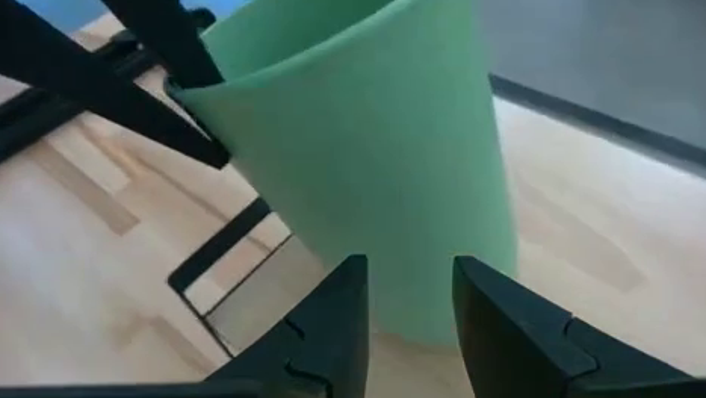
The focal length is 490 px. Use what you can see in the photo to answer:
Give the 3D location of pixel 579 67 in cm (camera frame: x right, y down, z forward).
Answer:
(84.9, -49.2, 178.7)

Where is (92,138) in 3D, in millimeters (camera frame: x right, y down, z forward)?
(-289, -68, 558)

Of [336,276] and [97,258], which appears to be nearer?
[336,276]

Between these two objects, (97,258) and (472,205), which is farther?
(97,258)

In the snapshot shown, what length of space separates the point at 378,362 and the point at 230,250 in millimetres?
75

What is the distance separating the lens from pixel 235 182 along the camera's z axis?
0.484m

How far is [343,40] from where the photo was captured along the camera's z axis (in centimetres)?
9.6

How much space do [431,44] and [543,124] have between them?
18.8cm

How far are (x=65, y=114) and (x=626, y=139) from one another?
155.5 centimetres

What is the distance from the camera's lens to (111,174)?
1.689 ft

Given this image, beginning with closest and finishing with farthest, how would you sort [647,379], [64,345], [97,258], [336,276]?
[647,379]
[336,276]
[64,345]
[97,258]

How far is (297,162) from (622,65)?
6.515ft

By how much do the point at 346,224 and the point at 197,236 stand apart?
1.126 feet

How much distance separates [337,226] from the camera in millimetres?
135

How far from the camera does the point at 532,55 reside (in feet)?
6.139

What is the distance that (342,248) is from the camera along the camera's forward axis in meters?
0.143

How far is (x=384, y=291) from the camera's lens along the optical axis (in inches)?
6.11

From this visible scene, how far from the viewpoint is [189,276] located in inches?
7.77

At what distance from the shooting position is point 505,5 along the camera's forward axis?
82.61 inches

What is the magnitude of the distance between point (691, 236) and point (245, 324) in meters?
0.200

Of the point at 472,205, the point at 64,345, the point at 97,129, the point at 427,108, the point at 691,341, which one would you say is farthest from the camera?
the point at 97,129

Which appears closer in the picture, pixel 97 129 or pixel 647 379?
pixel 647 379

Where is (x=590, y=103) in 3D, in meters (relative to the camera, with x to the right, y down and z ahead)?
(0.827, -0.332, 1.664)
